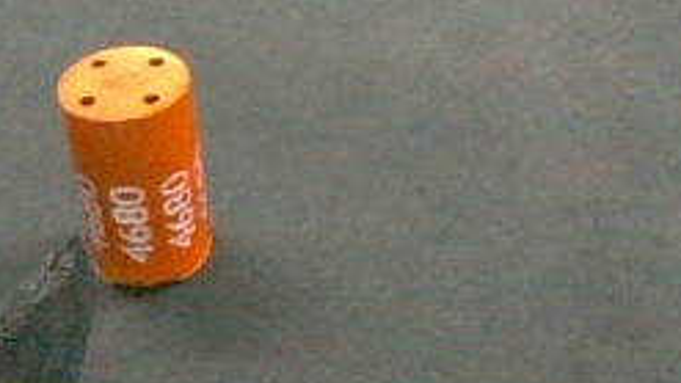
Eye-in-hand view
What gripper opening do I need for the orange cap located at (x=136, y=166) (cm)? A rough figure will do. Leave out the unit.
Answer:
4
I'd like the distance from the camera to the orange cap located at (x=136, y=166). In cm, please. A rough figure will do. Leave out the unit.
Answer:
37
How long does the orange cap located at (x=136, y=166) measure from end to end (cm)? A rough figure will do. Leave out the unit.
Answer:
9
